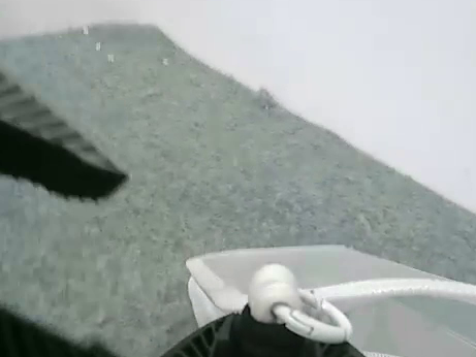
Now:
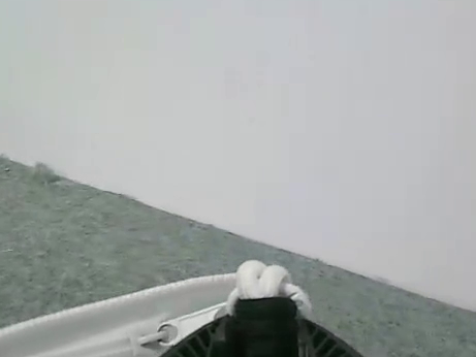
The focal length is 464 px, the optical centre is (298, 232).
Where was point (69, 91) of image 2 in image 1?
[305, 22]
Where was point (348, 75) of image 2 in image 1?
out of view
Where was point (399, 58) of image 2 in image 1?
out of view
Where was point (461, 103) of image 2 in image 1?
out of view
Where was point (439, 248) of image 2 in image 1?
out of view
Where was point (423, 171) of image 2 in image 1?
out of view
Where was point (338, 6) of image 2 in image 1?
out of view
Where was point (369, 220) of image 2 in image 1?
out of view
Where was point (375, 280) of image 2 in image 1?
out of view
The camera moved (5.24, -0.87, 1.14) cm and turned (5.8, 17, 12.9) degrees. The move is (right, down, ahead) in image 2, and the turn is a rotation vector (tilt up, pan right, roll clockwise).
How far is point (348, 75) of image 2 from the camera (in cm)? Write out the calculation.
In image 1: out of view, so can't triangulate
Depth by eye ~ 42.2 cm
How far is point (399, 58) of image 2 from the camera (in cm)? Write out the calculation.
In image 1: out of view, so can't triangulate
Depth by eye ~ 40.4 cm
